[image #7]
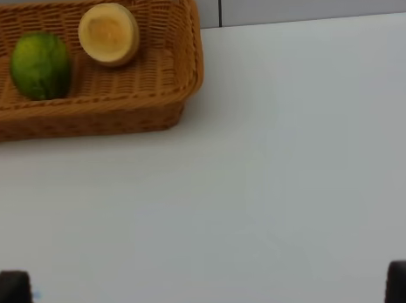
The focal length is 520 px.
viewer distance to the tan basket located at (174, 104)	49.8 centimeters
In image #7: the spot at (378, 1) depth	65.7 centimeters
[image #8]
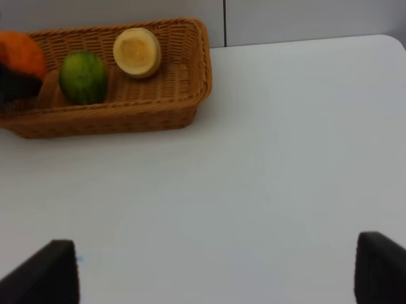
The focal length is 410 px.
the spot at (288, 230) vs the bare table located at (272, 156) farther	the bare table located at (272, 156)
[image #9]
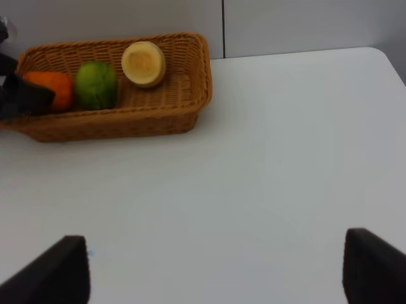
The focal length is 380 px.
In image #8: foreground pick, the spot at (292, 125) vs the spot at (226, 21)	the spot at (292, 125)
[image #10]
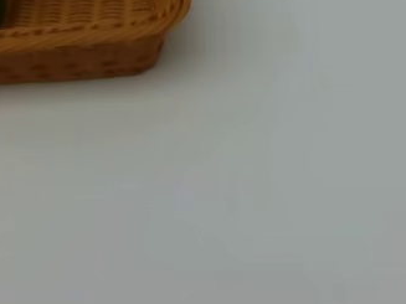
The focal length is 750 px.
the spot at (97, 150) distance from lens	50.0 centimeters
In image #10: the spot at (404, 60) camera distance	54.5 centimeters
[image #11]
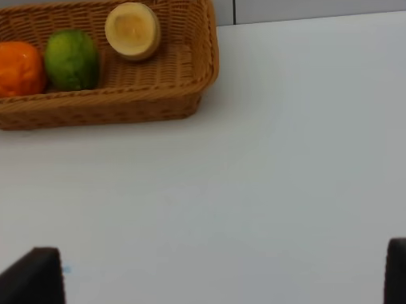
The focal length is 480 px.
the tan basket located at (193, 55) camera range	60.6 centimeters
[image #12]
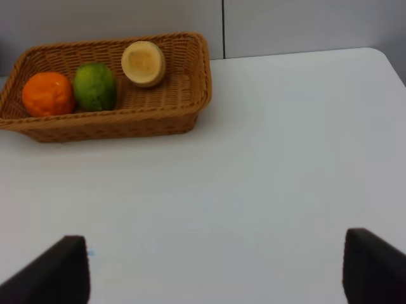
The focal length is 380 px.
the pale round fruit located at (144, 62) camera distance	57.0 centimeters
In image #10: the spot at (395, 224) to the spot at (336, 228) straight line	3.5 centimeters
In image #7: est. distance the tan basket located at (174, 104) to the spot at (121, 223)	12.2 centimeters
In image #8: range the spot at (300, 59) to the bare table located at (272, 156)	21.0 centimeters
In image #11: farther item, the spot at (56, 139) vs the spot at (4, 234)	the spot at (56, 139)
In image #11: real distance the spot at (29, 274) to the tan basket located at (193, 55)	52.6 centimeters
